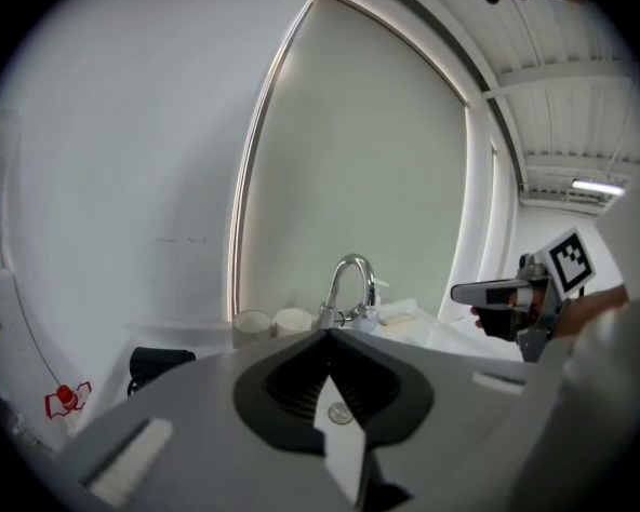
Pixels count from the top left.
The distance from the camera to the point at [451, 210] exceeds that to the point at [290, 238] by 42.5 centimetres.
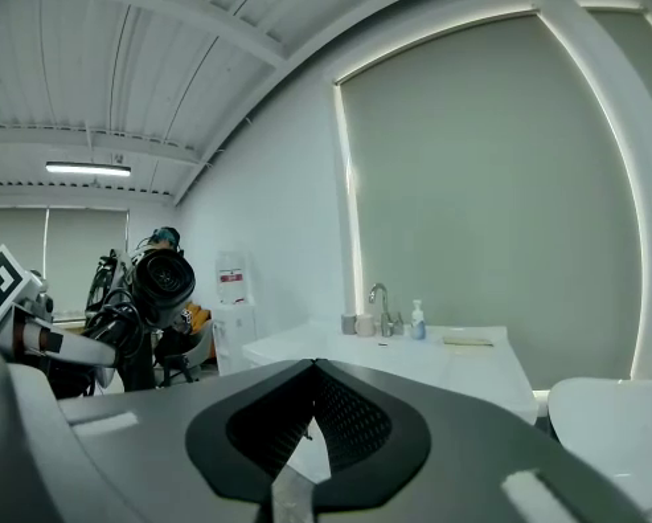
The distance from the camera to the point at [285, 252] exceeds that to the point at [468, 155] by 58.9 centimetres.
